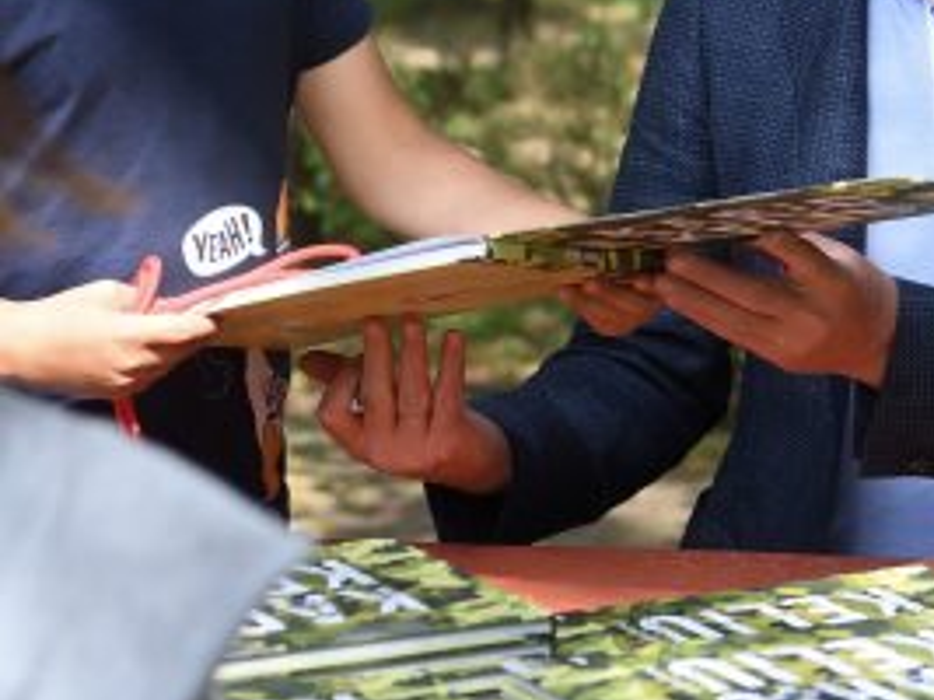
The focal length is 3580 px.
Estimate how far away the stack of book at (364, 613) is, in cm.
220.9
